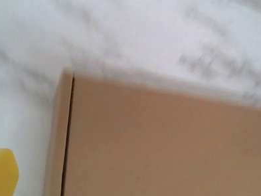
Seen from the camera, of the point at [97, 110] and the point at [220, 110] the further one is the point at [220, 110].
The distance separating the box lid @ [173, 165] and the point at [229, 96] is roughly 0.18 metres.
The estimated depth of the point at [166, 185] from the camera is 0.23 metres.
